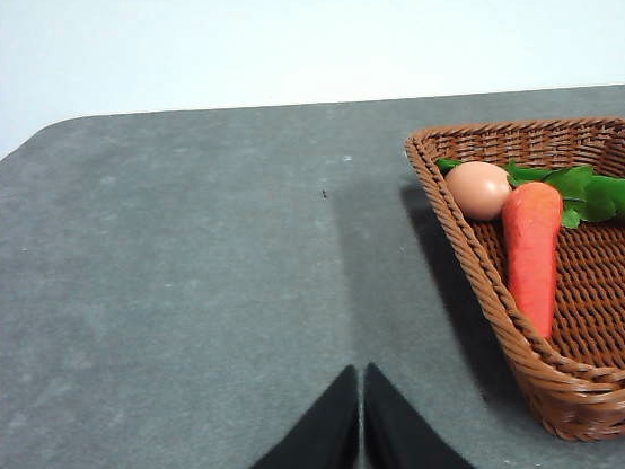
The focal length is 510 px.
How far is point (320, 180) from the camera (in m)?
0.502
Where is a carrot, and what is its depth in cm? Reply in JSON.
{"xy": [531, 210], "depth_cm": 33.3}
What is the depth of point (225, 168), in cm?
53.6
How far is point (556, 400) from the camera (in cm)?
20.2
